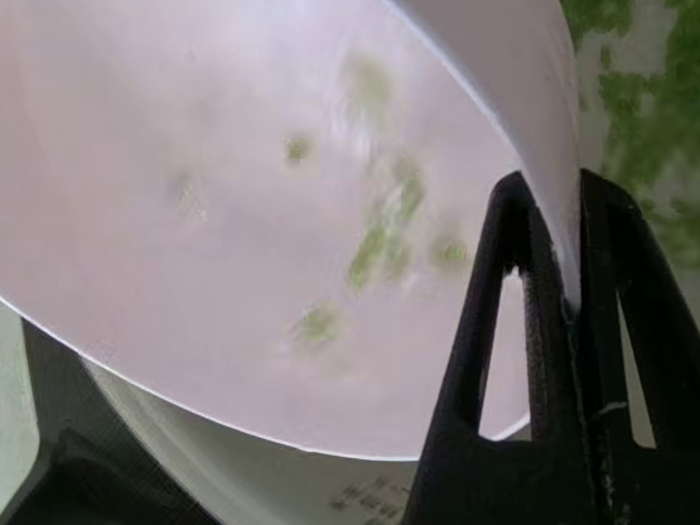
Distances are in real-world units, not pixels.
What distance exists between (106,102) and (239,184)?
1.18 inches

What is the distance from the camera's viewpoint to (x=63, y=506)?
24.4 cm

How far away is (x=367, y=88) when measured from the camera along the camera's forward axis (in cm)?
16.2

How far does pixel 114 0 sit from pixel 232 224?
1.91 inches

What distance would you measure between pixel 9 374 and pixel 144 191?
422 millimetres

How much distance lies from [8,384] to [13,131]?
16.78 inches

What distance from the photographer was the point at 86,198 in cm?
17.4

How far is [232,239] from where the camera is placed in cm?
17.7

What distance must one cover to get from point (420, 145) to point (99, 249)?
0.069 m

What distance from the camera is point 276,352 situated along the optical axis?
175mm

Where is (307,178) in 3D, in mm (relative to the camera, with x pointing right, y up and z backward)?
(-8, 17, -172)

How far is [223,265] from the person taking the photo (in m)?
0.177

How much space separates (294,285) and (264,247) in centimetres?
1.0

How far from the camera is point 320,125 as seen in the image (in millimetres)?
167

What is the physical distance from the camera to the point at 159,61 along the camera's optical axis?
0.167 metres

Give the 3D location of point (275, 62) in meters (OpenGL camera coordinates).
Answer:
(-0.014, 0.039, -0.163)

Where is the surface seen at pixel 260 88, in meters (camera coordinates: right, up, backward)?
(-0.017, 0.035, -0.167)

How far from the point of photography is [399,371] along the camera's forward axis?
166mm
